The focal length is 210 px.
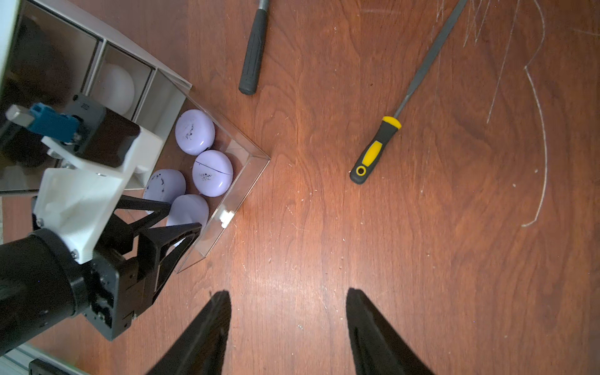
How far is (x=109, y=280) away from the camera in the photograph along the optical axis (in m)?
0.150

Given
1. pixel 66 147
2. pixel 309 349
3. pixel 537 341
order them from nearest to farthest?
pixel 66 147 < pixel 537 341 < pixel 309 349

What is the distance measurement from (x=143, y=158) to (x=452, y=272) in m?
0.263

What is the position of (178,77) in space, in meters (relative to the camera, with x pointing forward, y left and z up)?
(0.253, 0.134, 0.119)

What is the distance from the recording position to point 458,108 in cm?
17.5

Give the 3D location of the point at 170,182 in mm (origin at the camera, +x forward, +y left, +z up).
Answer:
(247, 140, 2)

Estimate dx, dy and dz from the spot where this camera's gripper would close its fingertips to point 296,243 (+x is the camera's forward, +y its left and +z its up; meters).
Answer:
(0.130, -0.006, -0.008)

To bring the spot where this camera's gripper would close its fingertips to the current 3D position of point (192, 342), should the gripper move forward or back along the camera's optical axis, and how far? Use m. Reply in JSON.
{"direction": "back", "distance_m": 0.026}

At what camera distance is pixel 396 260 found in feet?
0.631

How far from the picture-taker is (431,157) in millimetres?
182

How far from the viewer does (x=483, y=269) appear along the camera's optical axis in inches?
6.76

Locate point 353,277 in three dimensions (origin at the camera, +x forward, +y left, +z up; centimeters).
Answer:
(20.6, -6.1, -8.5)

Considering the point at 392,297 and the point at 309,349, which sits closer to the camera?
the point at 392,297

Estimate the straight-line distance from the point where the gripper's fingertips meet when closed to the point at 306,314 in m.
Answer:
0.151

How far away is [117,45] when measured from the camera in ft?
0.617

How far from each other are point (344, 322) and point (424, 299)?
76 mm

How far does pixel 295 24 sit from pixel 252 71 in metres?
0.063

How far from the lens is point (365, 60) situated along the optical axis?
19.8cm

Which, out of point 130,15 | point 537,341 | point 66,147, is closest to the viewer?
point 66,147

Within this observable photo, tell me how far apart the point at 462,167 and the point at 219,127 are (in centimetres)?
24.5

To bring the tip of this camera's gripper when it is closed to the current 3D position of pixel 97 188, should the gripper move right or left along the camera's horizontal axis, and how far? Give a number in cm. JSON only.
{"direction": "left", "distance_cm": 13.0}

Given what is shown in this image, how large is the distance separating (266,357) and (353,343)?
0.208 meters

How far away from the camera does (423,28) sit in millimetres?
182

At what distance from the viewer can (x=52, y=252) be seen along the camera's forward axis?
5.52 inches

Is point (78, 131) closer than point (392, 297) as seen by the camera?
Yes

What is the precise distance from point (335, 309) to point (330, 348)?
0.038 meters

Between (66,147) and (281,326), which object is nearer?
(66,147)
